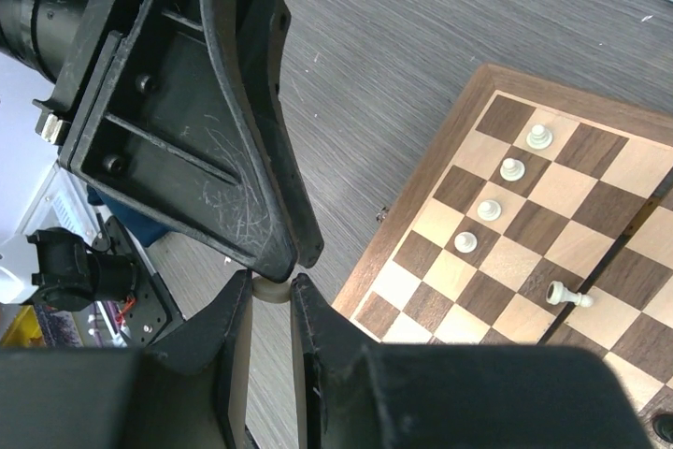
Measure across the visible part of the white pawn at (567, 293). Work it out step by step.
Real span ≈ 2.6 cm
Opposite edges: (547, 292), (589, 295)
Apparent span = √((589 - 547)² + (295 - 292)²) = 42 px
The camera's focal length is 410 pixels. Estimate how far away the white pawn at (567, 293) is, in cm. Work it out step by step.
Depth = focal length × real span / apparent span = 410 × 2.6 / 42 = 25.4 cm
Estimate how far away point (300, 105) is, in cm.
44.6
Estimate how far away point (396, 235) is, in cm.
34.2
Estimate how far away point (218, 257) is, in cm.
48.6
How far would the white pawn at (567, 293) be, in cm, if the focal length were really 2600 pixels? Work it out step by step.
Depth = focal length × real span / apparent span = 2600 × 2.6 / 42 = 161.0 cm
